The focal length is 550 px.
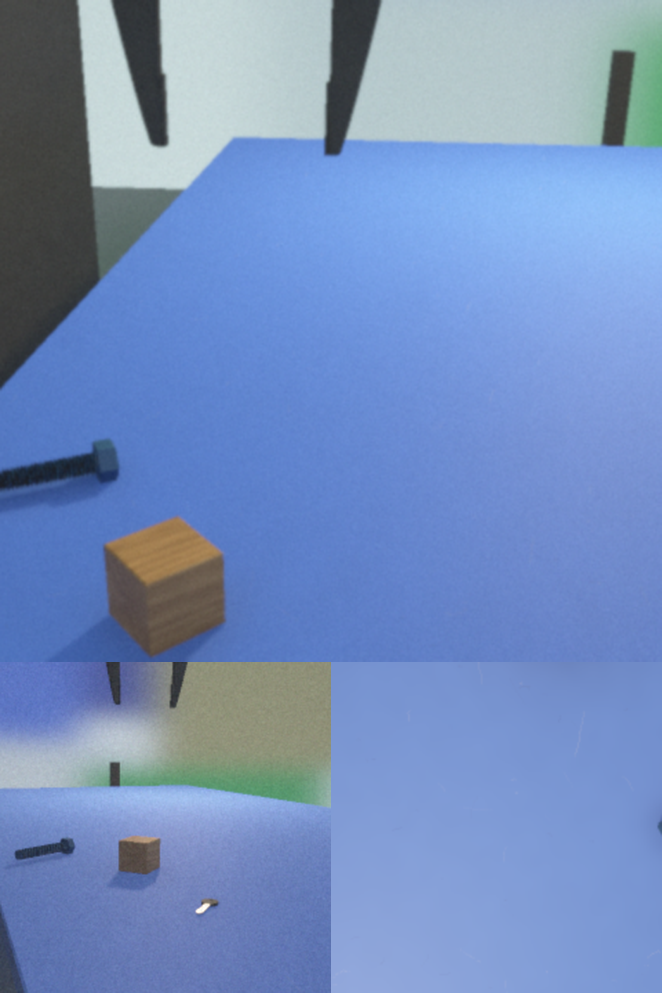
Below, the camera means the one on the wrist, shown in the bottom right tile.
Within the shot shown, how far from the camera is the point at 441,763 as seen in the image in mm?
335

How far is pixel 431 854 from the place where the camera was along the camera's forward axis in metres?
0.357

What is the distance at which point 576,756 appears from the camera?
33.2cm

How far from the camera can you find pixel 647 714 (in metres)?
0.322

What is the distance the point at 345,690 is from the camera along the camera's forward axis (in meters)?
0.321

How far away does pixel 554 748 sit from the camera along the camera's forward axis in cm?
33.1

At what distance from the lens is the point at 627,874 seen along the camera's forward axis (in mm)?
360
